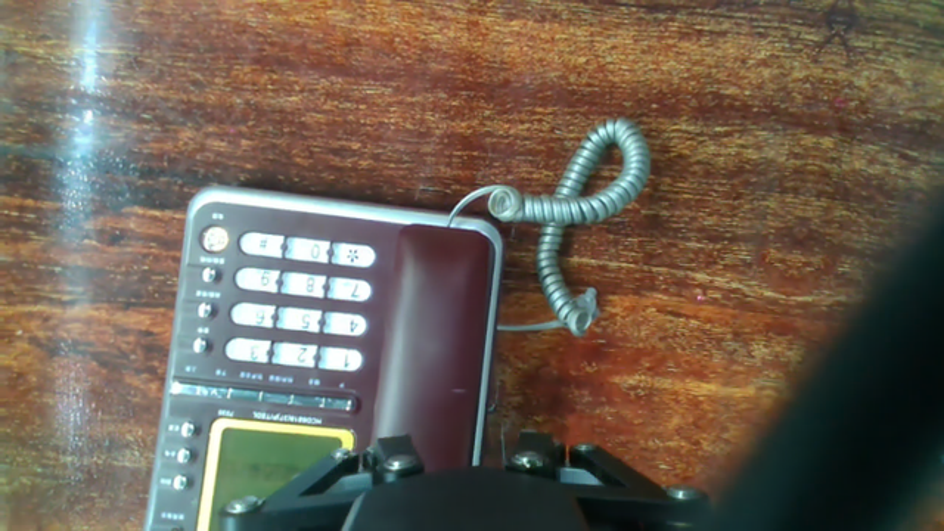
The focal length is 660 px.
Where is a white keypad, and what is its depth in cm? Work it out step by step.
Location: (257, 279)
Opposite edges: (235, 277), (276, 281)
Apparent size = √((276 − 235)² + (281 − 277)²) = 41 px
True size ≈ 2.1 cm
Depth = focal length × true size / apparent size = 660 × 2.1 / 41 = 33.8 cm
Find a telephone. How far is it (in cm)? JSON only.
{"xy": [335, 326], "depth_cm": 34.4}
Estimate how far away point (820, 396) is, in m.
0.400
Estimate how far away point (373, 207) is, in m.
0.347
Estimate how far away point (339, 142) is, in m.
0.367
